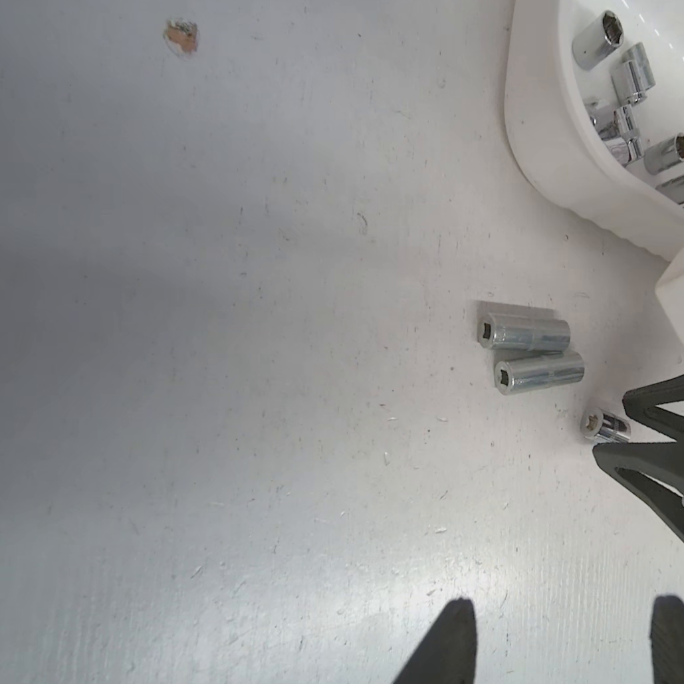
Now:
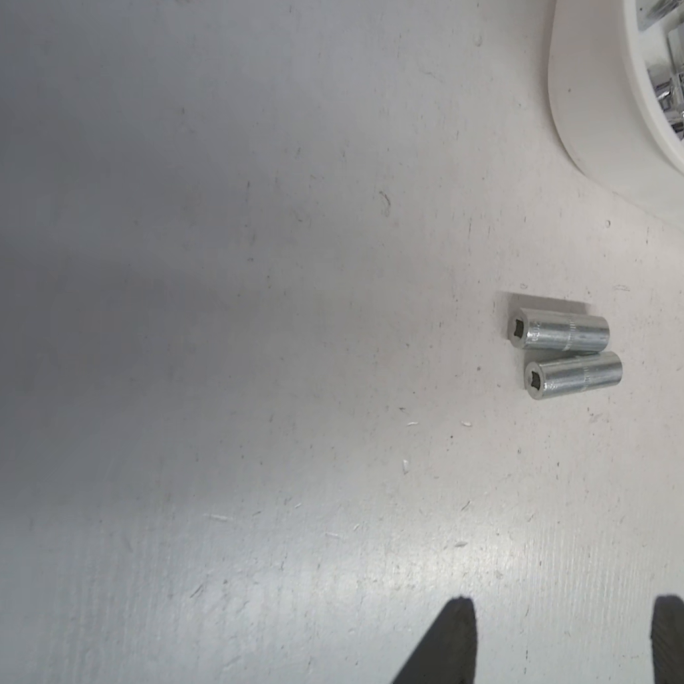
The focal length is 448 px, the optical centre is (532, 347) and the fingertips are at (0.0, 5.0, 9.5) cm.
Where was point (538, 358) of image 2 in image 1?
[506, 358]
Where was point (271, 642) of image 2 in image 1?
[265, 621]
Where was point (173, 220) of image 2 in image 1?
[175, 239]
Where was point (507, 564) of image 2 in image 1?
[485, 550]
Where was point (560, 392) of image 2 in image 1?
[527, 388]
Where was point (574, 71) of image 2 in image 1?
[525, 105]
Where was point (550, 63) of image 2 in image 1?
[506, 100]
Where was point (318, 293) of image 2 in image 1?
[304, 302]
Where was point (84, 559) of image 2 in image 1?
[95, 541]
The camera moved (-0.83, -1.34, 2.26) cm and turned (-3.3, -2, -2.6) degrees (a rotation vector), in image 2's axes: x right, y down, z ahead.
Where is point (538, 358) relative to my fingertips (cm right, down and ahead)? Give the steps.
Same point in image 1: (506, 358)
Lens distortion: small
Without the rotation = (506, 358) rotated by (3.3, 2, 2.6) degrees = (522, 331)
Shift in y = 331 - 358 = -27 px
Pixels from centre = 331 - 347 = -16 px
Depth = (focal length * move down - pixels from centre * move ahead) / shift = (448 * (-1.34) - (-16) * 2.26) / (-27) = (-600.32 - (-36.16)) / (-27) = -564.16 / (-27) = 20.9 cm
Right of the camera = (x - centre x) * depth / focal length = (538 - 532) * 20.9 / 448 = 0.3 cm
Down from the camera = (y - centre y) * depth / focal length = (358 - 347) * 20.9 / 448 = 0.5 cm
From the fingertips = (right, down, depth) - fingertips = (0.3, 0.5, 20.9) - (0.0, 5.0, 9.5) = (0.3, -4.5, 11.4) cm
Between the fingers? no
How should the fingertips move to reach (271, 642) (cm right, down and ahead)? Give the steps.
Same point in image 1: (265, 621)
Lens distortion: small
Without the rotation = (265, 621) rotated by (3.3, 2, 2.6) degrees = (283, 571)
Shift in y = 571 - 642 = -71 px
Pixels from centre = 571 - 347 = 224 px
Depth = (focal length * move down - pixels from centre * move ahead) / shift = (448 * (-1.34) - 224 * 2.26) / (-71) = (-600.32 - 506.24) / (-71) = -1106.56 / (-71) = 15.6 cm
Right of the camera ≈ -9.2 cm
Down from the camera ≈ 9.6 cm
From the fingertips = (right, down, depth) - fingertips = (-9.2, 9.6, 15.6) - (0.0, 5.0, 9.5) = (-9.2, 4.6, 6.1) cm
Between the fingers? no
